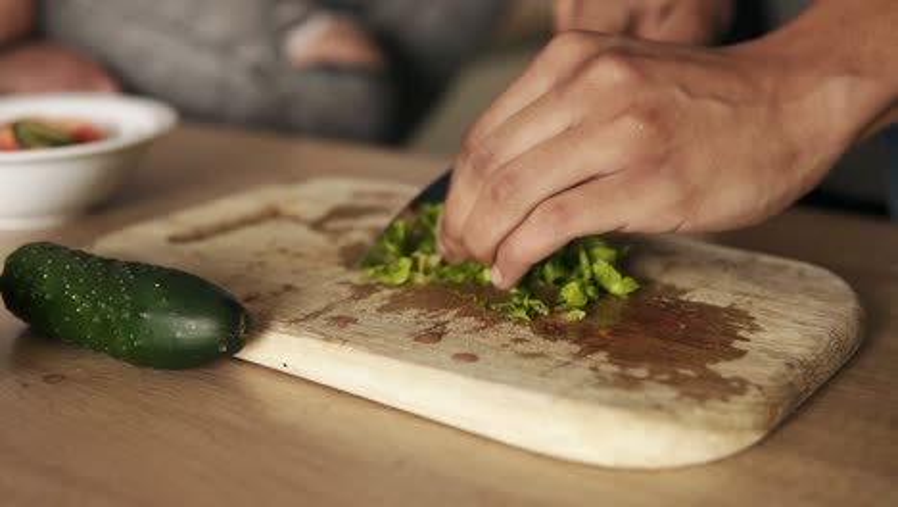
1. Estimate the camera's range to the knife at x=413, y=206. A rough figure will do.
It's 0.64 meters away.
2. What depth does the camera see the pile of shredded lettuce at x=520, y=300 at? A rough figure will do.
Roughly 0.55 meters.
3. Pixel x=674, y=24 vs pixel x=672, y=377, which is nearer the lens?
It's pixel x=672, y=377.
